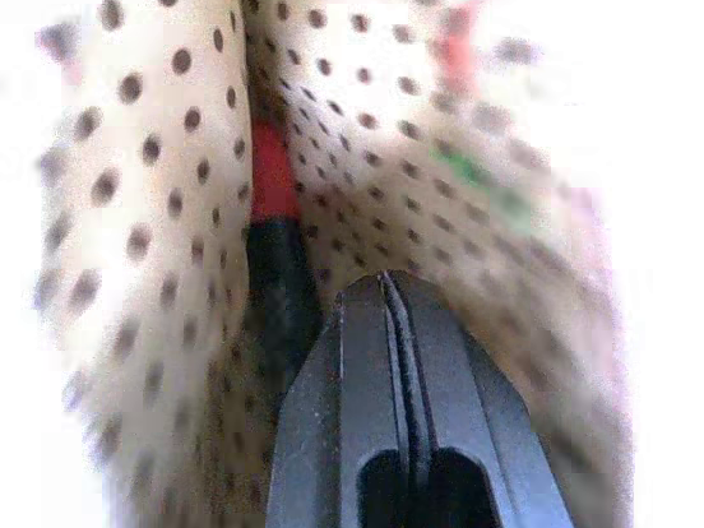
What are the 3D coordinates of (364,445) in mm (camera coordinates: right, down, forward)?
(1, 21, 59)

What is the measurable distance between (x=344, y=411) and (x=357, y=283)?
27 mm

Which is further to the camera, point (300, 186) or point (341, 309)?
point (300, 186)

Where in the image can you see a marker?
(273, 242)

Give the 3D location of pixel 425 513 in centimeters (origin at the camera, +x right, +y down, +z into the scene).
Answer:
(0.9, 3.1, 6.3)

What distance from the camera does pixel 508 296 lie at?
82 millimetres

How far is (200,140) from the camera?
82 mm

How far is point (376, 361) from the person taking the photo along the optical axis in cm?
6.8

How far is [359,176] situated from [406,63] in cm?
2.4

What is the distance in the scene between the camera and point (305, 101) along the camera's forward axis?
0.104m

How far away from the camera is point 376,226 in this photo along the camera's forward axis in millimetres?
103

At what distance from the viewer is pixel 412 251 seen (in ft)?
0.319

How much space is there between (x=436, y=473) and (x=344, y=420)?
13mm

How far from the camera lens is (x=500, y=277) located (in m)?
0.083

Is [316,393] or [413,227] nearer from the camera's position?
[316,393]

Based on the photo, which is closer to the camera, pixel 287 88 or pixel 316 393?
pixel 316 393

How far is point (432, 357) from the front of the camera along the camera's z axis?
69 millimetres
